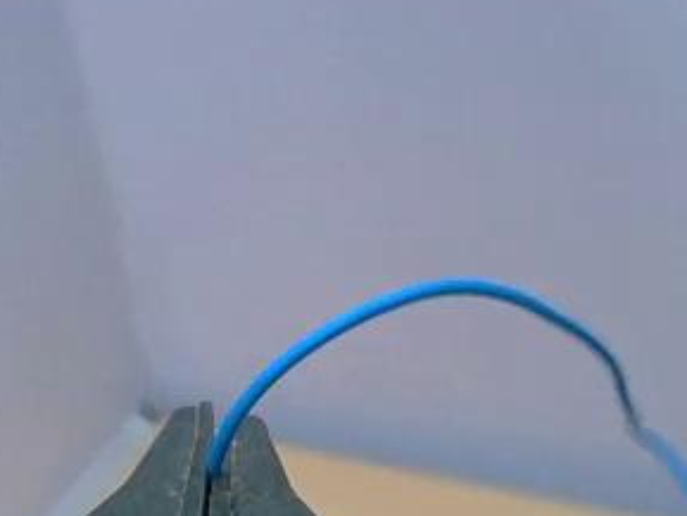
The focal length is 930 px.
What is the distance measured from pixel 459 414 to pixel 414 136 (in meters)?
0.28

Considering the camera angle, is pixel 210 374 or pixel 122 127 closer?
pixel 122 127

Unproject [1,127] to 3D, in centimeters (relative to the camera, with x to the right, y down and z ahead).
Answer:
(-28.8, -11.0, 76.8)

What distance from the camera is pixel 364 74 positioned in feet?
2.55

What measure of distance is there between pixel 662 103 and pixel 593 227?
11.4 centimetres

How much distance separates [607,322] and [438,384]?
0.17 m

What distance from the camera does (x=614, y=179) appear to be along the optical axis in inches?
29.33

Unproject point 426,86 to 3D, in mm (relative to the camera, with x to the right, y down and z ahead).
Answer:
(64, -135, 764)

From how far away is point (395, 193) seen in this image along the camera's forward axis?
2.686 ft

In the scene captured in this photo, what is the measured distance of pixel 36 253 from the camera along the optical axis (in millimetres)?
822

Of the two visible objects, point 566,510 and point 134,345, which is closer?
point 566,510

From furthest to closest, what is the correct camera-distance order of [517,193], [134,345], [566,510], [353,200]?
[134,345] > [566,510] > [353,200] > [517,193]

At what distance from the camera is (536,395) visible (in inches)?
33.99

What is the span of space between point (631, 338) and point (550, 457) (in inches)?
6.07

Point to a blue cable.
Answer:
(440, 291)

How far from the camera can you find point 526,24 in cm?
71.1

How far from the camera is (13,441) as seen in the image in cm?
81.0

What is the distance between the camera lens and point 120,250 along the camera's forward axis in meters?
0.94
